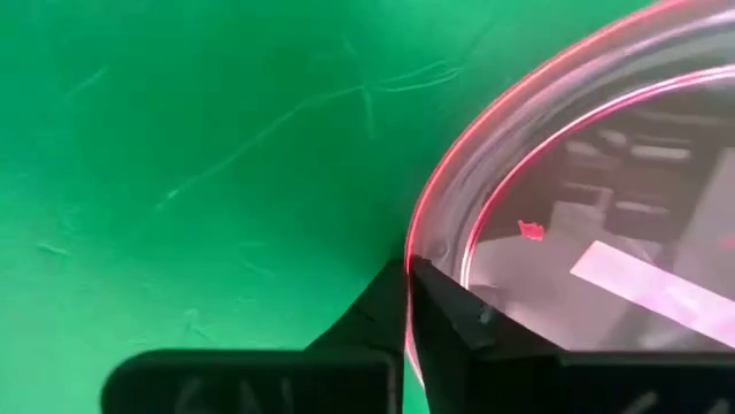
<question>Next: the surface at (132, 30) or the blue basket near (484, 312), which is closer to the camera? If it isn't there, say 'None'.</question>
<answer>None</answer>
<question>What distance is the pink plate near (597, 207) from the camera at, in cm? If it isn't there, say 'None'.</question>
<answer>Roughly 10.9 cm</answer>
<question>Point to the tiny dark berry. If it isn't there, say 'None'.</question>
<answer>None</answer>
